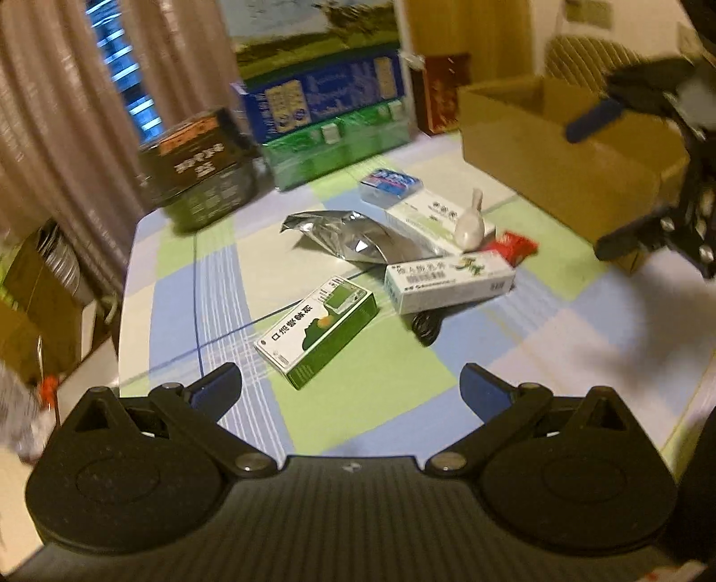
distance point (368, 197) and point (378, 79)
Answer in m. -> Approximately 0.225 metres.
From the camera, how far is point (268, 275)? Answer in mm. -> Approximately 414 millimetres.
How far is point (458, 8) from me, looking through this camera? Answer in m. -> Approximately 0.615 metres.
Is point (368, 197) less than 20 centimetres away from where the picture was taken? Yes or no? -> No.
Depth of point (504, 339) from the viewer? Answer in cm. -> Approximately 28.3 centimetres.
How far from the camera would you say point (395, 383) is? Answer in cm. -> Approximately 27.9 centimetres.
